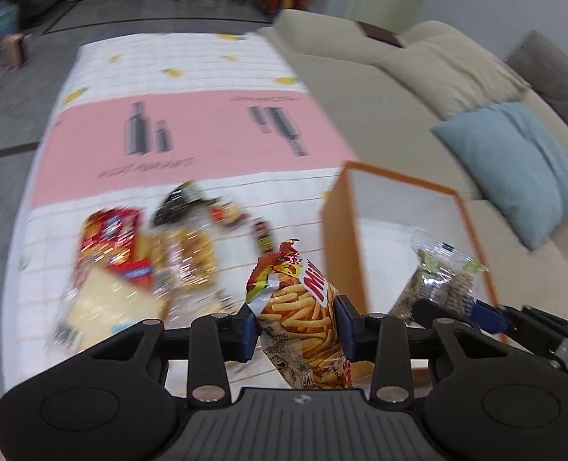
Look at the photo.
Query: How much is the distance from the Mimi bag seen at (306, 309) to the box seen at (342, 242)?
1) 452 mm
2) 273 mm
Result: 2
Query: I want the one farther from the camera, the box seen at (342, 242) or the point at (248, 13).
1) the point at (248, 13)
2) the box seen at (342, 242)
Result: 1
Query: How far back from the lens is the Mimi bag seen at (306, 309)?
1) 214 mm
2) 129 mm
3) 78 mm
4) 354 mm
Result: 2
Query: Which one is closer up, the point at (542, 354) or the point at (87, 94)?
1) the point at (542, 354)
2) the point at (87, 94)
Result: 1
Query: how far away is the point at (269, 24) from the camera in this shot
1) 1533 mm
2) 2301 mm
Result: 2
Query: Compute the depth of the point at (155, 240) in camera coordinates.
1) 58 mm
2) 384 mm
3) 109 mm
4) 205 mm
Result: 2
Query: I want to know how far the point at (116, 123) is from the camera.
1) 526 mm
2) 737 mm
Result: 1
Query: Is it more than 1200 mm from the camera to the point at (101, 120)?
1) Yes
2) No
Result: 2
